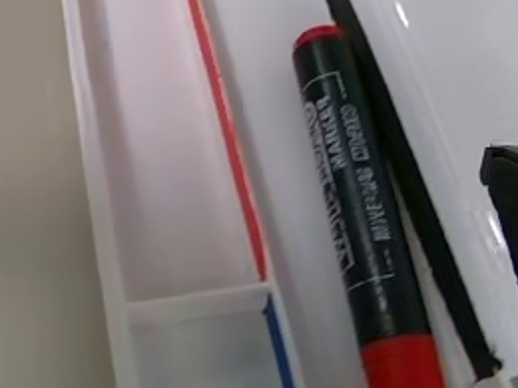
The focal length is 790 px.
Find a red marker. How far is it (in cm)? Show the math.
Position in the image: (373, 257)
Opposite edges: (343, 270), (408, 254)
Size in the image = √((408 − 343)² + (270 − 254)²) = 67 px
Real size ≈ 1.7 cm
Distance from the camera = focal length × real size / size in the image = 790 × 1.7 / 67 = 20.0 cm
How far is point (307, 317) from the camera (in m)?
0.202
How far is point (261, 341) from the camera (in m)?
0.198
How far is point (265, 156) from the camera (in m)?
0.227
